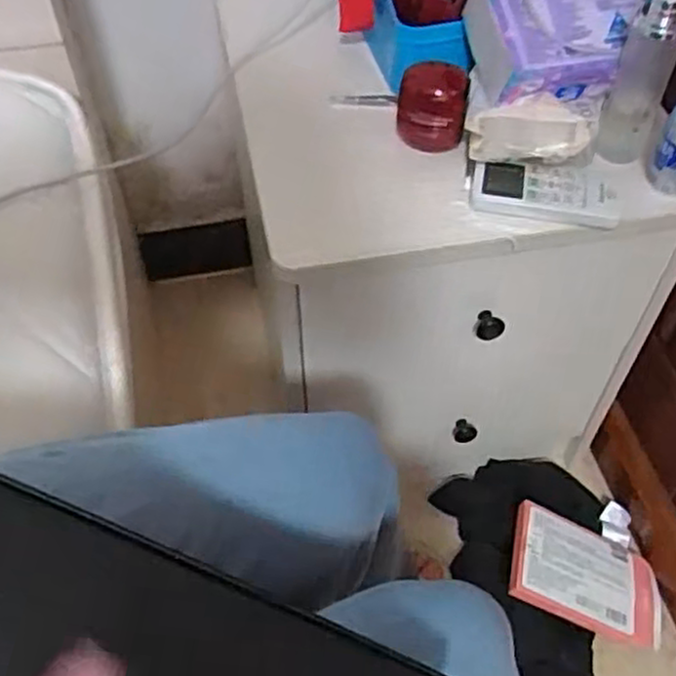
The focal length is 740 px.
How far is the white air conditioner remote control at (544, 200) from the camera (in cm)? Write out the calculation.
Edges: (469, 185), (619, 202)
Actual span across the line of sight ≈ 12.5 cm
Span in pixels = √((619 - 469)² + (202 - 185)²) = 151 px
Distance = focal length · actual span / span in pixels = 740 · 12.5 / 151 = 61.3 cm
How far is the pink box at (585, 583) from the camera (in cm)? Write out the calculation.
Edges: (513, 547), (661, 608)
Actual span across the line of sight ≈ 19.1 cm
Span in pixels = √((661 - 513)² + (608 - 547)²) = 160 px
Distance = focal length · actual span / span in pixels = 740 · 19.1 / 160 = 88.3 cm
